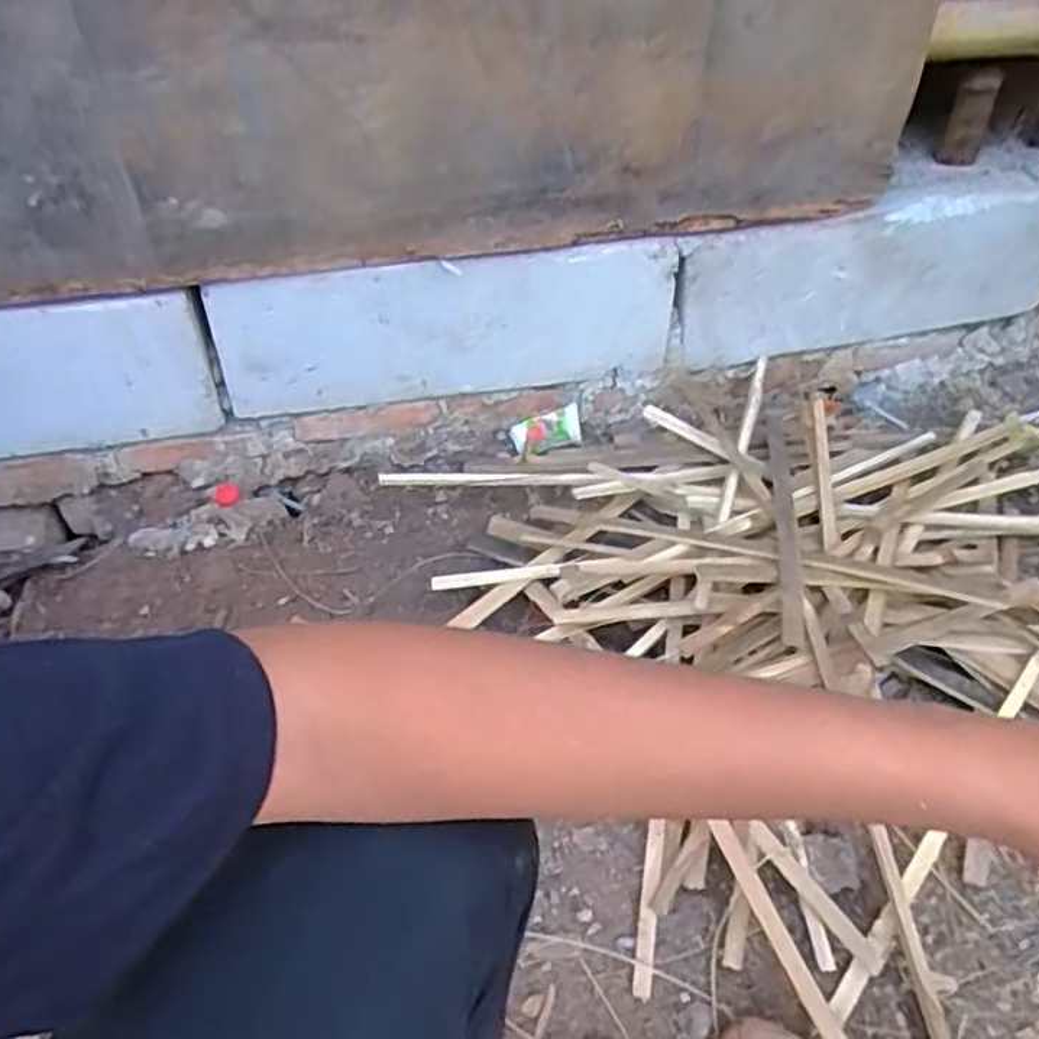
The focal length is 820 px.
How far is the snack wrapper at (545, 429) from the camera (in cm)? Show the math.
Edges: (510, 439), (580, 420)
Actual span ~ 10.4 cm
Apparent span = sqrt((580 - 510)**2 + (439 - 420)**2) = 73 px
Depth = focal length * actual span / apparent span = 820 * 10.4 / 73 = 116.8 cm
